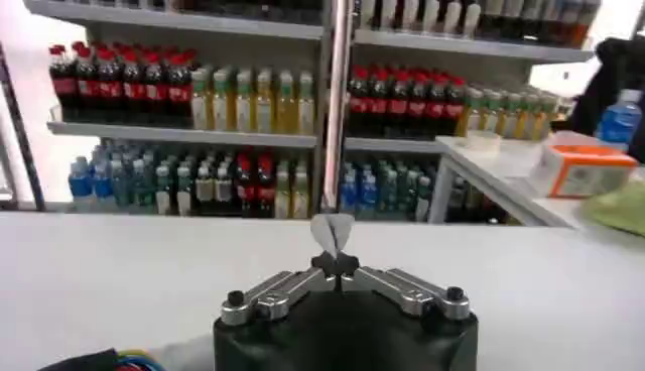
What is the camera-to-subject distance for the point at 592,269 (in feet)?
1.401

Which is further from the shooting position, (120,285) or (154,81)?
(154,81)

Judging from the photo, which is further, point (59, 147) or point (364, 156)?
point (59, 147)

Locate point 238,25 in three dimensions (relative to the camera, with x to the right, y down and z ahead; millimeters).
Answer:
(-276, -517, 1036)

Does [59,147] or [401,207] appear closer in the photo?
[401,207]

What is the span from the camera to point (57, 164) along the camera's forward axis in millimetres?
1782

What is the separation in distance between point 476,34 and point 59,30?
5.954 feet

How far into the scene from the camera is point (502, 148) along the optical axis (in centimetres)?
99.0

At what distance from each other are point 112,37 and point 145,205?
27.02 inches

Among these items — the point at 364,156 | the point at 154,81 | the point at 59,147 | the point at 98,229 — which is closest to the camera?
the point at 98,229

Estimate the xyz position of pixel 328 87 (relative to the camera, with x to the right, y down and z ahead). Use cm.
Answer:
(0.5, -33.0, 105.8)

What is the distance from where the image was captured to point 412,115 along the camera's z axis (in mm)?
1205

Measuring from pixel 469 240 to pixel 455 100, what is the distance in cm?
87.5

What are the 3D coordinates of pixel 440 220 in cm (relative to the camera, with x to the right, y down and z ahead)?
(39.0, 9.8, 113.7)

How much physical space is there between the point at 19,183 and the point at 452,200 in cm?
222.0

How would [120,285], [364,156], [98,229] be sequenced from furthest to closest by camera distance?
[364,156] → [98,229] → [120,285]

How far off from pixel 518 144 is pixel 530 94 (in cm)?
35.1

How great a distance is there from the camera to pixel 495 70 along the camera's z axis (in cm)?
150.5

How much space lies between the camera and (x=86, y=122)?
1103 millimetres

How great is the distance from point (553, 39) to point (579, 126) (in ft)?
1.306

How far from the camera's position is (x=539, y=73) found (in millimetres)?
1514

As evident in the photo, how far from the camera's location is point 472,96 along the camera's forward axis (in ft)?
3.949

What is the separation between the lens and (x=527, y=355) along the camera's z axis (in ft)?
0.962
